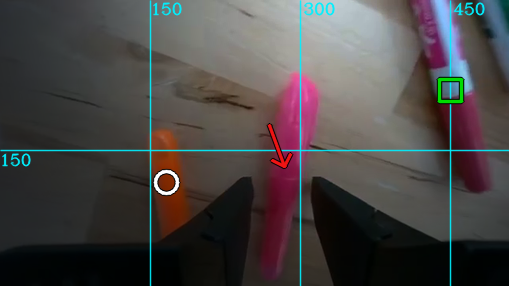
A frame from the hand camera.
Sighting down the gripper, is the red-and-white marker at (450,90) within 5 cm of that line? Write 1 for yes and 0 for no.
0
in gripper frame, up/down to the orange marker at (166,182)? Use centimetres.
up by 0.9
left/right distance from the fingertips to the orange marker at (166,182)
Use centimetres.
left by 4.4
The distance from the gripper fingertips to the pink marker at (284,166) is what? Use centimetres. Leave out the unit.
1.4
